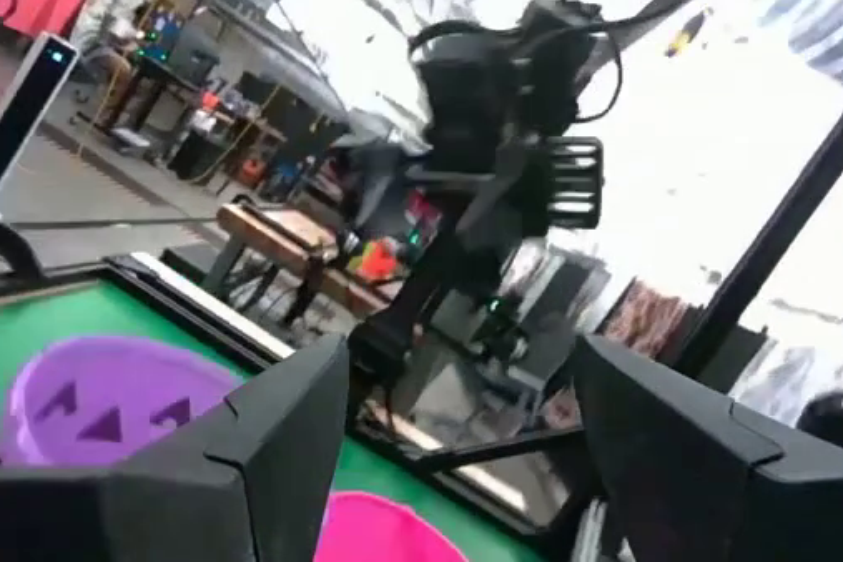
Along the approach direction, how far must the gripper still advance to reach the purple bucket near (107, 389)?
I'd say 19.6cm.

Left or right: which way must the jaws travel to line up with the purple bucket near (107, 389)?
I'd say left.

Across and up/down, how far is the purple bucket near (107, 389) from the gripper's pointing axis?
Shift 20.9cm to the left and 13.4cm down.

